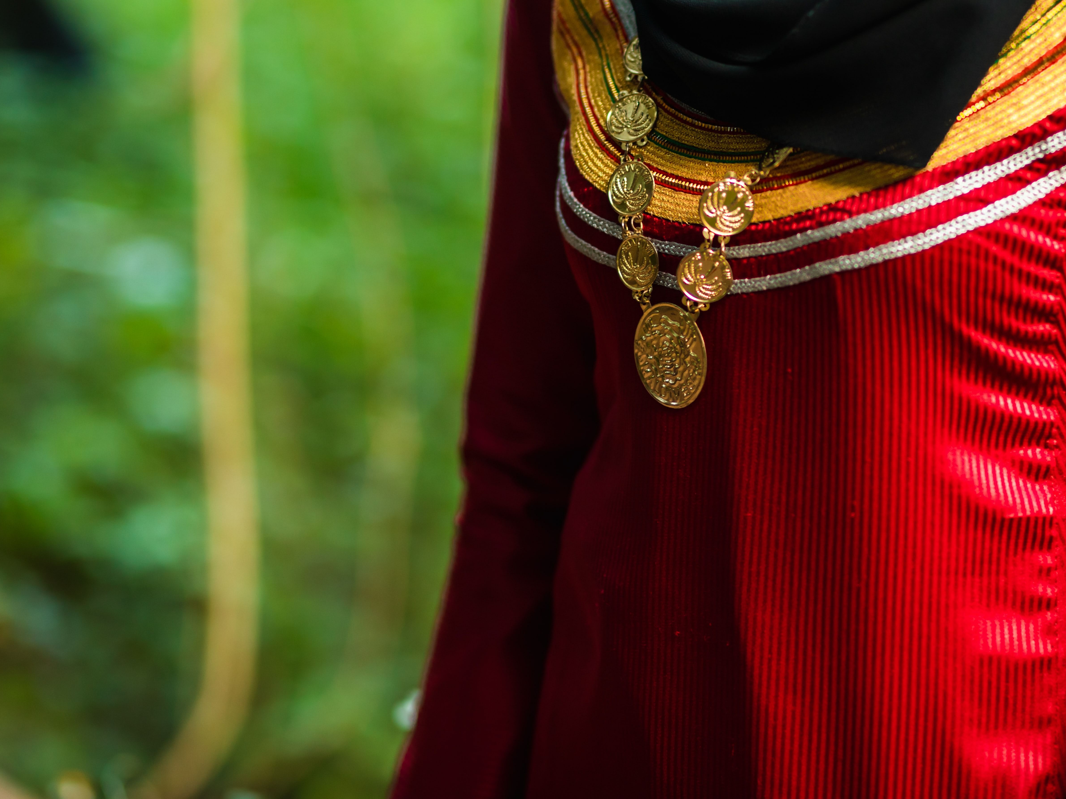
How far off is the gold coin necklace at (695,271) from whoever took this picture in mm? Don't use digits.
seven hundred forty millimetres
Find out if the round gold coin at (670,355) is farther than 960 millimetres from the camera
nope
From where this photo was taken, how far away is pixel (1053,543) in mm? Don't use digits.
seven hundred twelve millimetres
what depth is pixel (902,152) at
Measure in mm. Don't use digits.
six hundred ninety-seven millimetres
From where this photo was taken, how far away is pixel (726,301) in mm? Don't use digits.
seven hundred thirty-eight millimetres
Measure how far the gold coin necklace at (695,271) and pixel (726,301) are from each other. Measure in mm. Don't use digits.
seventeen millimetres
